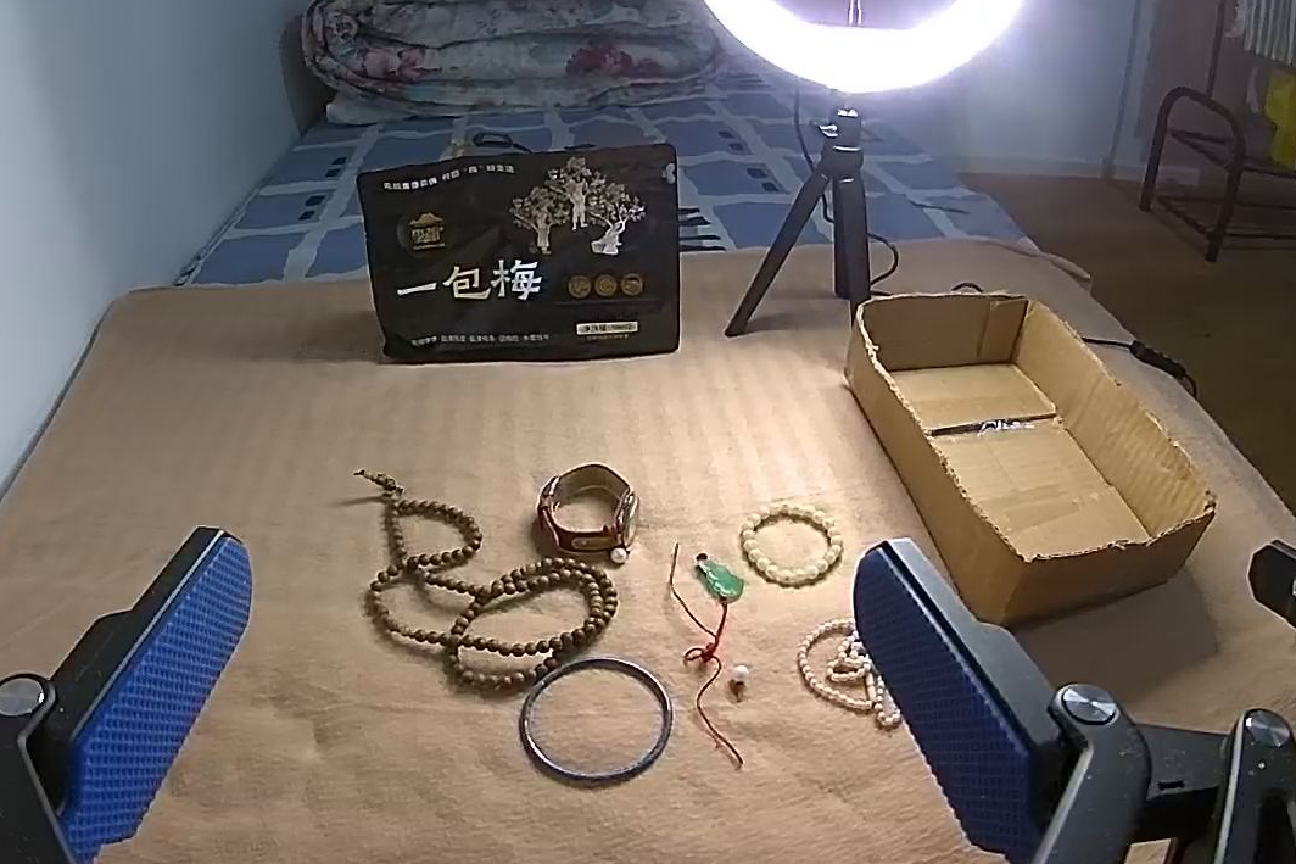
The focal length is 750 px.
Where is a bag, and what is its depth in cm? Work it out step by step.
Location: (491, 256)
Opposite edges: (369, 263), (677, 248)
Size in pixels = √((677 - 369)² + (263 - 248)²) = 308 px
True size ≈ 23.4 cm
Depth = focal length × true size / size in pixels = 750 × 23.4 / 308 = 57.0 cm
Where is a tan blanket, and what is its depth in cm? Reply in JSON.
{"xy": [356, 856], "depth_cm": 26.3}
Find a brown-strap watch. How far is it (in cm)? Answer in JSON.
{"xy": [586, 481], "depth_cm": 45.8}
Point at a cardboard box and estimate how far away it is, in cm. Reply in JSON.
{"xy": [1045, 481], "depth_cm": 41.4}
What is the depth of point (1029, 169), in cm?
186.1
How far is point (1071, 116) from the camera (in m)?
1.76
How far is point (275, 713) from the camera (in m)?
0.33
